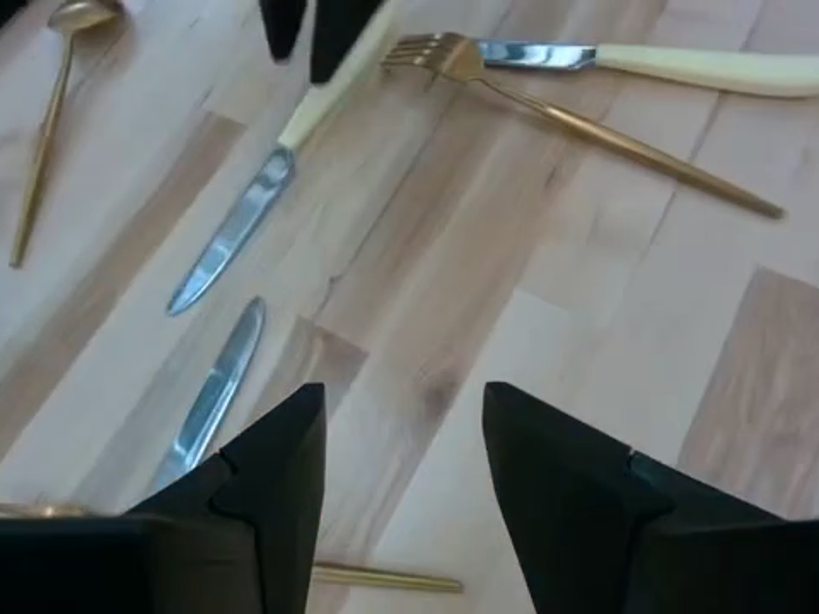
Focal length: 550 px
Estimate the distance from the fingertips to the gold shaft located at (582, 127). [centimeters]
Approx. 23 cm.

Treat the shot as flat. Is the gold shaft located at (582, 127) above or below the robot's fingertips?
Above.

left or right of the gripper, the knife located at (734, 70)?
Right.

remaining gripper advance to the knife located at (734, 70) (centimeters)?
Approx. 20 cm.

